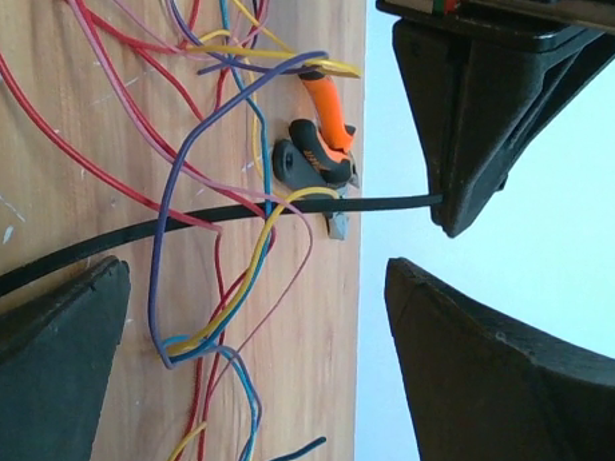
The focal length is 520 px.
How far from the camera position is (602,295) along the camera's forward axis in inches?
22.50

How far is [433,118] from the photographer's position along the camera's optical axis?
17.9 cm

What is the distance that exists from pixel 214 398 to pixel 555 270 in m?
0.46

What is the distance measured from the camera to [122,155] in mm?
152

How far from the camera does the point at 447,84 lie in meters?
0.17

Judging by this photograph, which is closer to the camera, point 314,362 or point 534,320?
point 314,362

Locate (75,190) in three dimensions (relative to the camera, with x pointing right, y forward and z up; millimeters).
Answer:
(-62, 133, 11)

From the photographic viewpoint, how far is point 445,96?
172 mm

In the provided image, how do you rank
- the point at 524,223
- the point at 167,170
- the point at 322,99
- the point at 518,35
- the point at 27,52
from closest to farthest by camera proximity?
the point at 27,52, the point at 518,35, the point at 167,170, the point at 322,99, the point at 524,223

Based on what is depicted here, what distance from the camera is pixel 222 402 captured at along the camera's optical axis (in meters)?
0.24

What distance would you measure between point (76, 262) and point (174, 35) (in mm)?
89

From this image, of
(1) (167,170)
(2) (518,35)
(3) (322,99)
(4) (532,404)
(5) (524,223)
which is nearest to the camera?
(4) (532,404)

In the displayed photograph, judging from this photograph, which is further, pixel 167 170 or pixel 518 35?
pixel 167 170

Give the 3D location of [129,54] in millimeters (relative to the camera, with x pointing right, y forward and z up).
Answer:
(-54, 150, 54)

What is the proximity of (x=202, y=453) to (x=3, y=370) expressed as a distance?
0.17m

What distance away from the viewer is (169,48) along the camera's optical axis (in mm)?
165

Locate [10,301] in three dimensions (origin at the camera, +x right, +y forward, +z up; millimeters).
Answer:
(-69, 115, -17)

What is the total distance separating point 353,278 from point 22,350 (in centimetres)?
50.7

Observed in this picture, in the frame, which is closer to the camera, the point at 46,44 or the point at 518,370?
the point at 518,370

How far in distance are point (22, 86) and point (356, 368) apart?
0.58 m

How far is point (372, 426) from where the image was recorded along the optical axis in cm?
67.2

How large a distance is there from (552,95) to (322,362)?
0.32 meters

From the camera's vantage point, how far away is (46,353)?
0.295 feet
